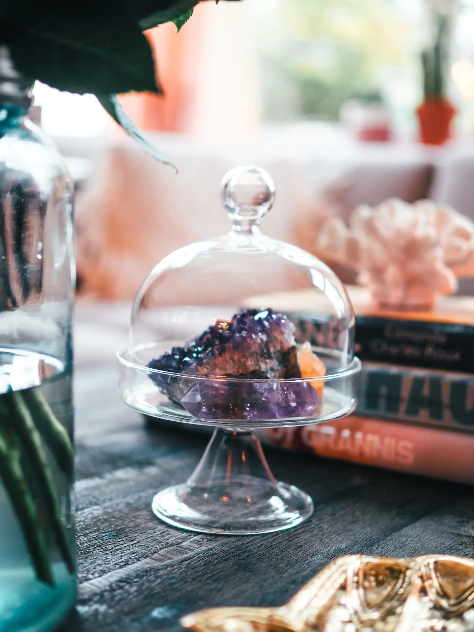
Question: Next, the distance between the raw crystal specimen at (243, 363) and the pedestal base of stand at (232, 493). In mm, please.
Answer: approximately 100 mm

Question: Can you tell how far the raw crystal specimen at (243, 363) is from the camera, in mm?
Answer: approximately 592 mm

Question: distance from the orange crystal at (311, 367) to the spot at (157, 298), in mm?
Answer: approximately 119 mm

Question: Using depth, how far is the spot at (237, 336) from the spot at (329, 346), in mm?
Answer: approximately 113 mm

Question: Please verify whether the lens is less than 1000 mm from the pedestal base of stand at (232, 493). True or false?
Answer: true

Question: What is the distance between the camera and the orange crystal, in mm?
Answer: approximately 613 mm

